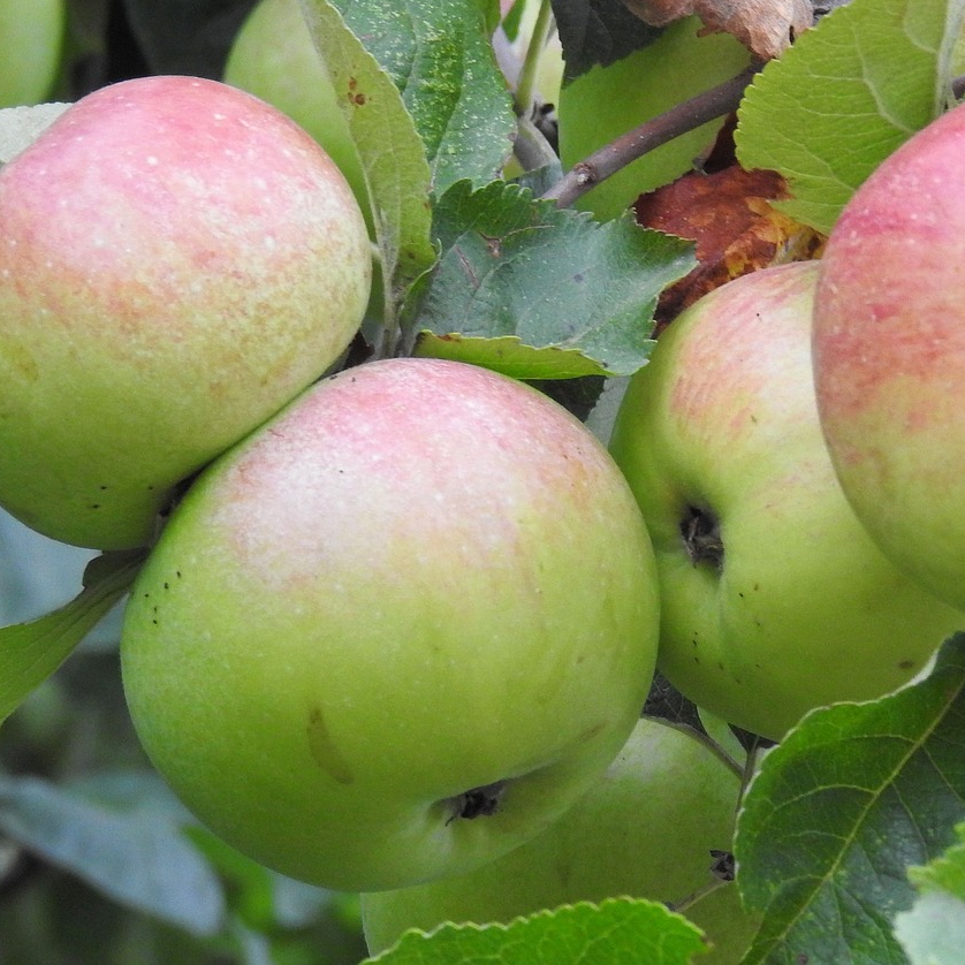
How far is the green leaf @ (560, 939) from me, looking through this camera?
0.335m.
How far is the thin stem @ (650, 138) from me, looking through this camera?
0.426m.
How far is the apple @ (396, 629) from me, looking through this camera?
0.337m.
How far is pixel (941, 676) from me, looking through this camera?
0.347m.
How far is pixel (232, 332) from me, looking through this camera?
0.350m.
